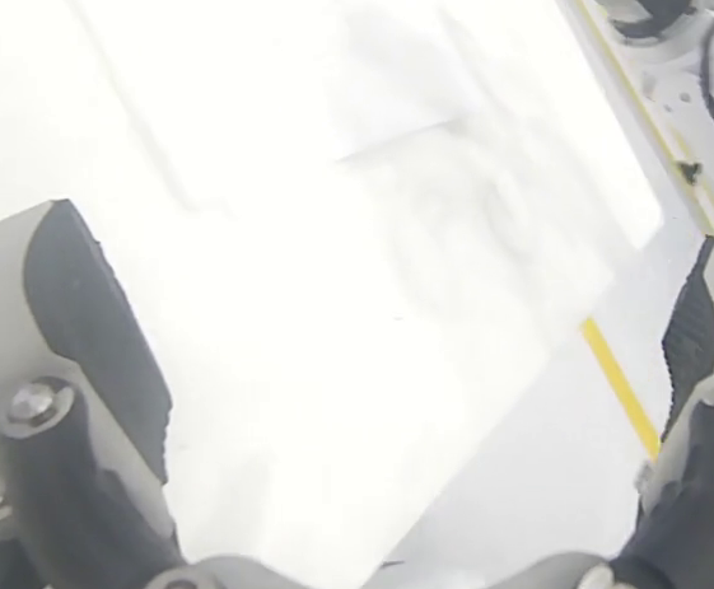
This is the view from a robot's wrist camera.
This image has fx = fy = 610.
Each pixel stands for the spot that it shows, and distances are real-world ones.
> Please give distance of the spot at pixel (243, 506) from the spot at pixel (430, 439).
12.0 cm
> Looking at this photo, would you say the spot at pixel (428, 442) is nearer to the camera than the spot at pixel (265, 536)? Yes or no?
no
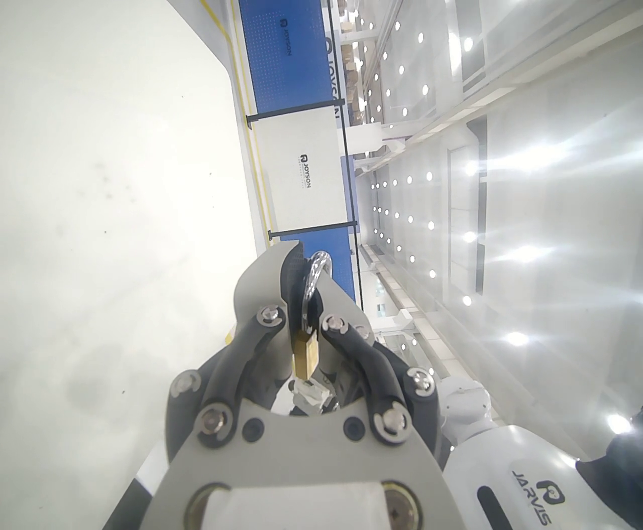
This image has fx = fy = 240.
> Please give distance of the spot at pixel (391, 244) from the spot at pixel (551, 391).
572.0 cm
> Looking at this photo, would you say the spot at pixel (480, 277) is nearer to the camera than the spot at pixel (509, 152)? Yes or no?
no
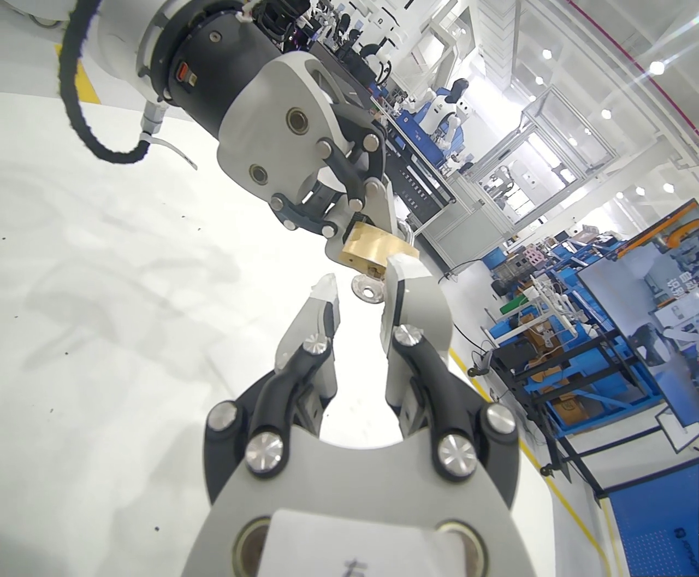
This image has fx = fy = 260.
> Please give distance of the spot at pixel (586, 141) from the spot at pixel (556, 342).
220.1 cm
> Looking at this photo, would you say the spot at pixel (406, 180) is nearer to the camera than the spot at pixel (430, 72)? Yes or no?
yes
